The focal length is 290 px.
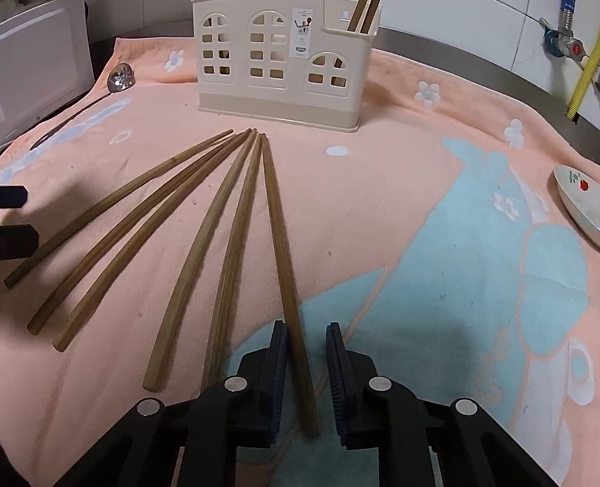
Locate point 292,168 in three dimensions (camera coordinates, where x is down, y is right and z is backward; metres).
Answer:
(-0.060, -0.006, -0.222)

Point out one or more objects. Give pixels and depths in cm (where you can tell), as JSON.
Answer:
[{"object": "cream utensil holder", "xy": [277, 60], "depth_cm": 23.8}, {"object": "peach towel", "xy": [397, 152], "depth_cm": 25.9}, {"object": "small flowered plate", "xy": [597, 217]}, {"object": "white appliance", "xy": [26, 64]}]

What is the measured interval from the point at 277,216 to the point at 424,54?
332mm

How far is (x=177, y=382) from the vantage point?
10.5 centimetres

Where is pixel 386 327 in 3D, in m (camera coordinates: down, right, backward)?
(0.041, 0.043, -0.133)

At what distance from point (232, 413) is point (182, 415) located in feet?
0.05

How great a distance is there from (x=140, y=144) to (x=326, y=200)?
0.20m

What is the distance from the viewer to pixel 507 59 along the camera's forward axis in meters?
0.27

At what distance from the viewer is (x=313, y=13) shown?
7.68 inches

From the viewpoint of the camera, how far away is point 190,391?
4.08 inches

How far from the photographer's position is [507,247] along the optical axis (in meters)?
0.18

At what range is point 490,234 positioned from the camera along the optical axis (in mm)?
190

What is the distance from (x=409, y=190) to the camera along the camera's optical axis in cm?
21.7

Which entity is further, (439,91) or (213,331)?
(439,91)

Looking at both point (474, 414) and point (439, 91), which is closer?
point (474, 414)

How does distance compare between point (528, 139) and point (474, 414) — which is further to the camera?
point (528, 139)

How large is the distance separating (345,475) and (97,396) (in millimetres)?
114

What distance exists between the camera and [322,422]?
0.10 meters
